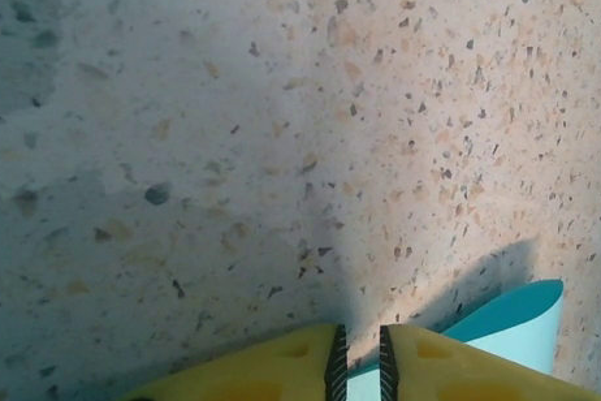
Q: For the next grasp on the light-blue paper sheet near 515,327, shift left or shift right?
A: right
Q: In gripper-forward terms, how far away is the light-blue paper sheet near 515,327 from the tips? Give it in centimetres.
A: 2.1 cm
